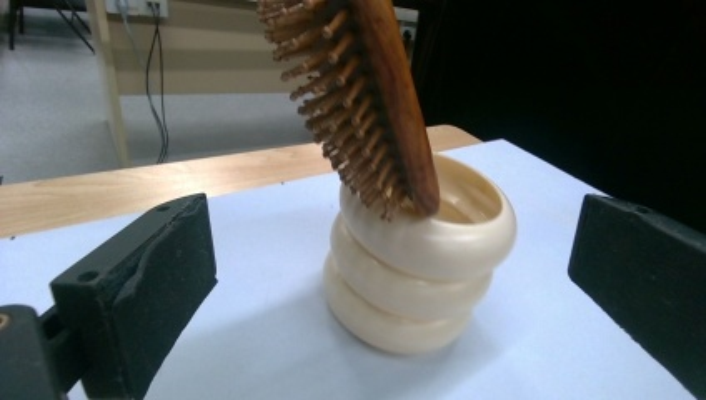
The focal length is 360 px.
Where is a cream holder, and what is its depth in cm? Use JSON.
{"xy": [410, 265], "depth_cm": 17.8}
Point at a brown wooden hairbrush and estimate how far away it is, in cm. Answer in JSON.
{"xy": [358, 107], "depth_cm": 12.1}
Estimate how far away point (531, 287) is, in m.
0.30
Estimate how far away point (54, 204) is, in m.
0.29
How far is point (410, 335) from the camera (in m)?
0.21
